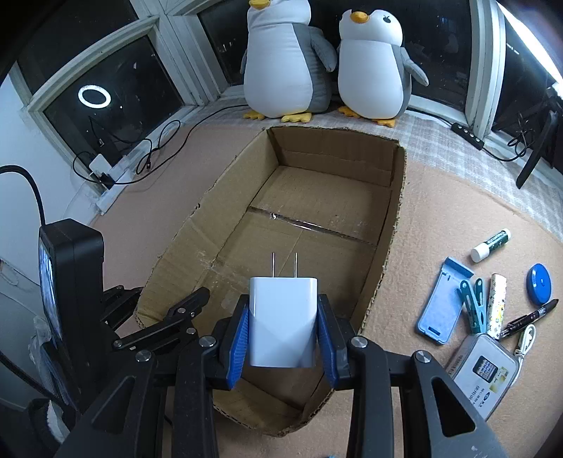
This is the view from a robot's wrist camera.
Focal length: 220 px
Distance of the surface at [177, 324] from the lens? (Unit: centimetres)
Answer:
14.4cm
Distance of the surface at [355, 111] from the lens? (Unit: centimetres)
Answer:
30.9cm
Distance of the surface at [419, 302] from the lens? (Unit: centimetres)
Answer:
16.2cm
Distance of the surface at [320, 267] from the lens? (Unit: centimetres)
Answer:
20.1cm
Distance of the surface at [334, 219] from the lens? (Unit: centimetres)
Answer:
22.2cm
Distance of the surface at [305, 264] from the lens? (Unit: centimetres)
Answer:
20.6cm
